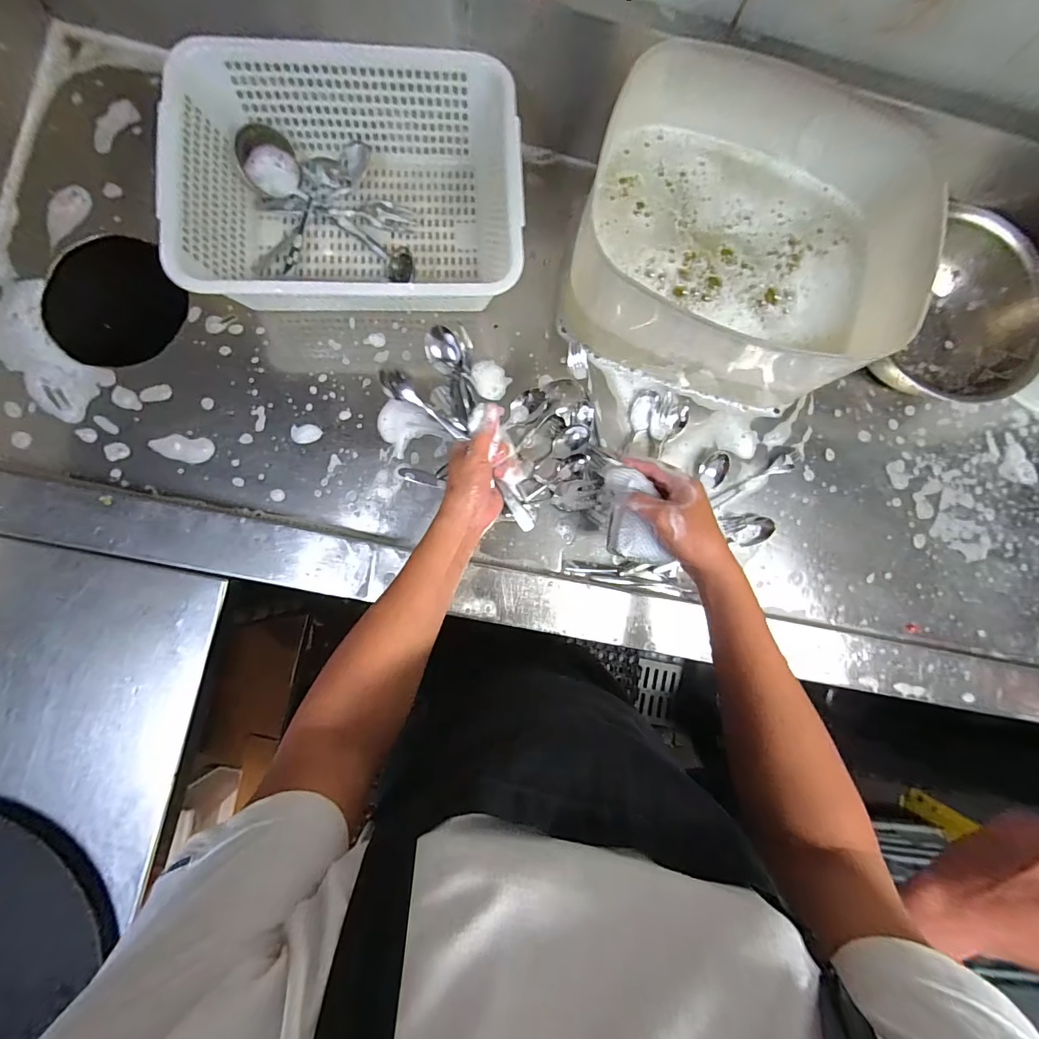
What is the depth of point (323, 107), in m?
0.508
